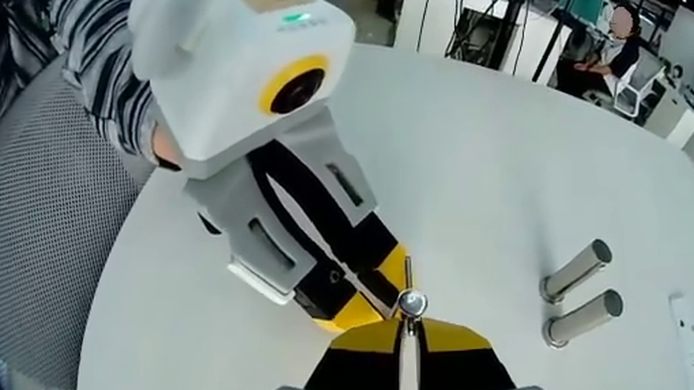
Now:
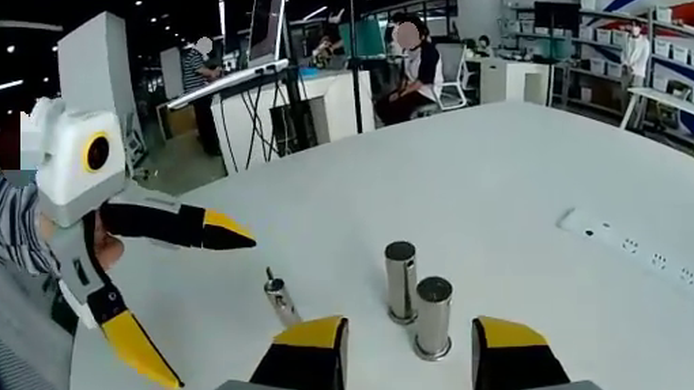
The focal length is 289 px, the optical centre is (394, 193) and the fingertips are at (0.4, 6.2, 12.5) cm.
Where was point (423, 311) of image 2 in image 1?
[587, 311]
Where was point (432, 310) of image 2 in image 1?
[594, 315]
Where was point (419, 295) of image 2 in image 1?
[604, 300]
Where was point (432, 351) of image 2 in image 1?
[554, 338]
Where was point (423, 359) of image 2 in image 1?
[544, 338]
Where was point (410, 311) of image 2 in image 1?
[558, 295]
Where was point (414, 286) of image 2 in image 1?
[594, 285]
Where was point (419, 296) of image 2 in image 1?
[603, 301]
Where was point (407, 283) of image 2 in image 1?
[583, 276]
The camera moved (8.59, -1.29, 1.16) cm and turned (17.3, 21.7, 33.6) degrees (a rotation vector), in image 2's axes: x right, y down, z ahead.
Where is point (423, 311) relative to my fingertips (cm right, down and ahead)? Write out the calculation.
Match in image 1: (587, 311)
Lens distortion: too large to triangulate
Estimated depth ≈ 14.6 cm
Right of the camera ≈ 1.6 cm
Down from the camera ≈ 6.4 cm
From the fingertips = (right, down, depth) − fingertips = (1.6, 6.4, 14.6) − (0.4, 6.2, 12.5) = (1.2, 0.2, 2.1) cm
If I closed now, would that point be between the fingertips? no
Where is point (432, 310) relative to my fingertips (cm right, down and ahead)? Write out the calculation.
Match in image 1: (594, 315)
Lens distortion: too large to triangulate
Estimated depth ≈ 14.3 cm
Right of the camera ≈ 2.0 cm
Down from the camera ≈ 6.2 cm
From the fingertips = (right, down, depth) − fingertips = (2.0, 6.2, 14.3) − (0.4, 6.2, 12.5) = (1.6, 0.0, 1.8) cm
If I closed now, would that point be between the fingertips? no
